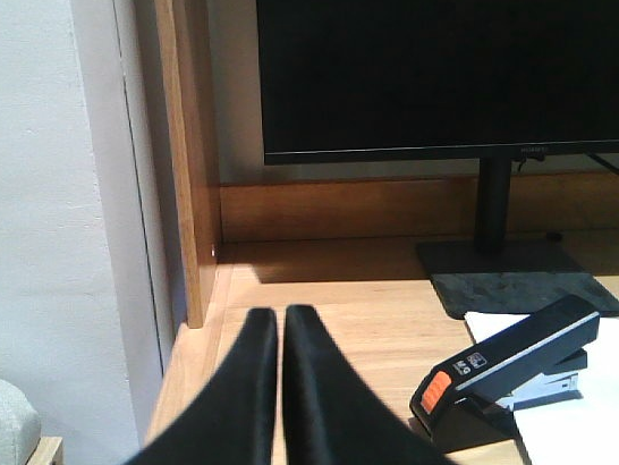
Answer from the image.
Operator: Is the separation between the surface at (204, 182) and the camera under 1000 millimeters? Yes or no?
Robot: Yes
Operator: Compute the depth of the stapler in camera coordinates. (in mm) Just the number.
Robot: 419
